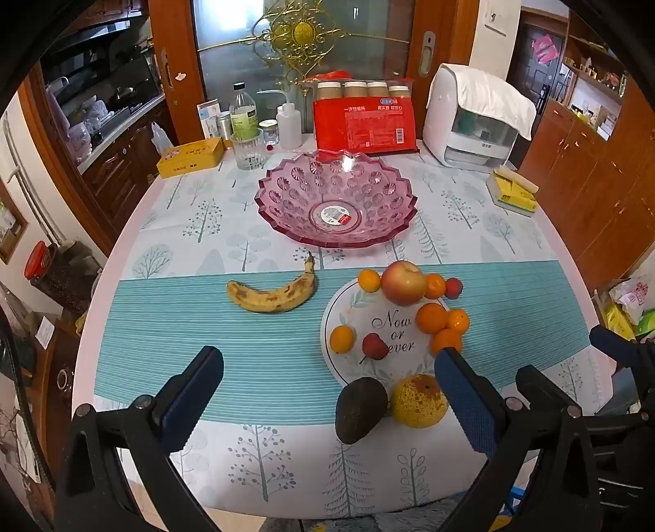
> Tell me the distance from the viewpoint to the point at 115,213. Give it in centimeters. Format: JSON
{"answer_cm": 104.6}
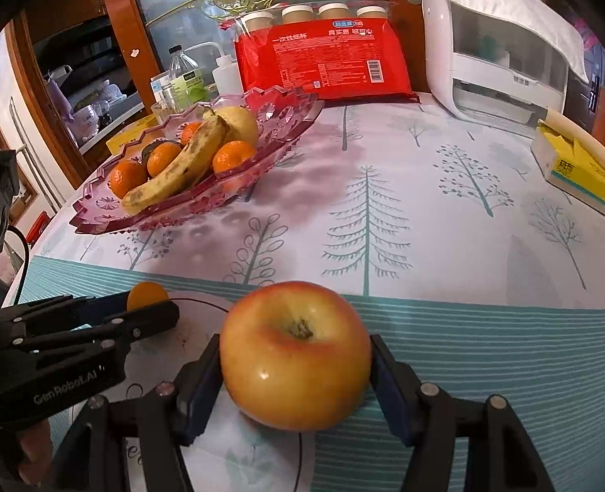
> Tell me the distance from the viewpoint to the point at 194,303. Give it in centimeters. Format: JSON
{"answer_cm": 16.4}
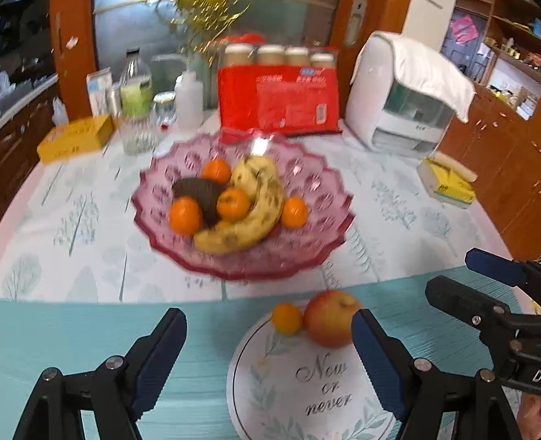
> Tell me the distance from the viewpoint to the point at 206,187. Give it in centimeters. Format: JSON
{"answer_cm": 30.8}
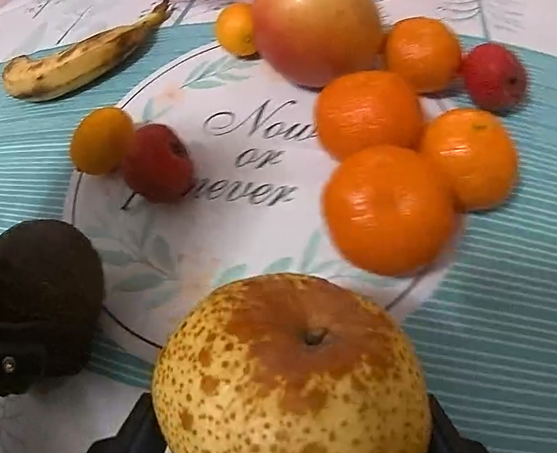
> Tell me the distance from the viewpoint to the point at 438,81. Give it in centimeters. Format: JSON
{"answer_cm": 17.6}
